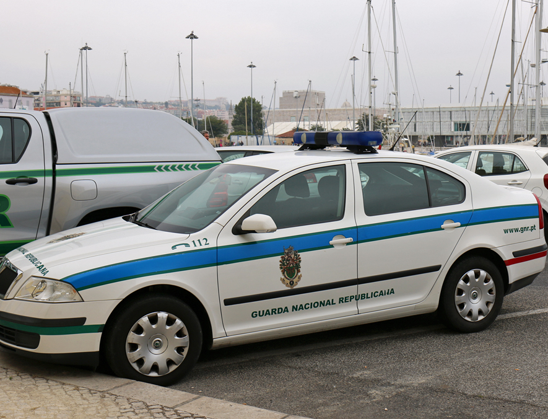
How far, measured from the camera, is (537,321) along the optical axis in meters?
5.91

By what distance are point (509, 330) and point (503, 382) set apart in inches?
52.0

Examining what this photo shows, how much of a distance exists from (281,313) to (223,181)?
1246mm

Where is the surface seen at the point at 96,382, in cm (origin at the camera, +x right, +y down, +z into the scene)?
(-117, 114, 410)

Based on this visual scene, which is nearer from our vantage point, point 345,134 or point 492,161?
point 345,134

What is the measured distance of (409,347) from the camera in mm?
5183

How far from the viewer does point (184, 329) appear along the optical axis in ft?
14.0

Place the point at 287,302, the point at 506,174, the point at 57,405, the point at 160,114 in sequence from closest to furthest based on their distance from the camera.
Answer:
the point at 57,405
the point at 287,302
the point at 160,114
the point at 506,174

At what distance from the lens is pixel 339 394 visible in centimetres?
421

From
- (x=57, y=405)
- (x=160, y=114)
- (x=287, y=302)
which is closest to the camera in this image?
(x=57, y=405)

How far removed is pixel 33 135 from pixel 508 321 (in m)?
5.06

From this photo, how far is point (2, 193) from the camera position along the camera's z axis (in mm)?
5982

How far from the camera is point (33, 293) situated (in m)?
4.13

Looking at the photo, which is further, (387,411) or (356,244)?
(356,244)

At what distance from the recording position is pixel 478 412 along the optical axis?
394cm

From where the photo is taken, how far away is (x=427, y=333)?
5.53m

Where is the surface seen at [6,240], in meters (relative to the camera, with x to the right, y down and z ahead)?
(-2.60, 0.30, 6.00)

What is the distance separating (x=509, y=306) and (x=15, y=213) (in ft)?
16.7

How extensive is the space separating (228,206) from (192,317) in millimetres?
885

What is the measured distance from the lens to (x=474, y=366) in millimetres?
4760

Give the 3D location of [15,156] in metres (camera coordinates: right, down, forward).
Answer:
(-2.59, -0.53, 6.17)

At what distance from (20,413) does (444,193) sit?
3698 millimetres

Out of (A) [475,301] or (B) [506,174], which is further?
(B) [506,174]
